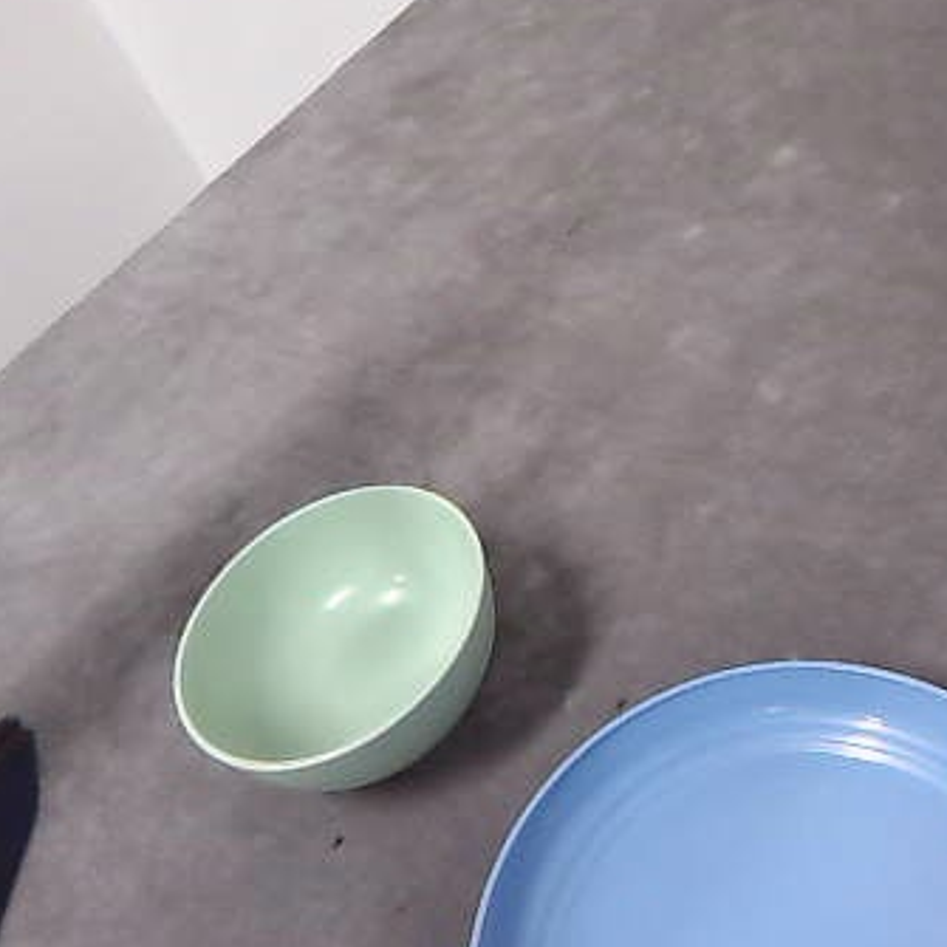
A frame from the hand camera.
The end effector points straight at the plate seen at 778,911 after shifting 0.09 m right and 0.21 m down.
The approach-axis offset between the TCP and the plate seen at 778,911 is 0.22 m.
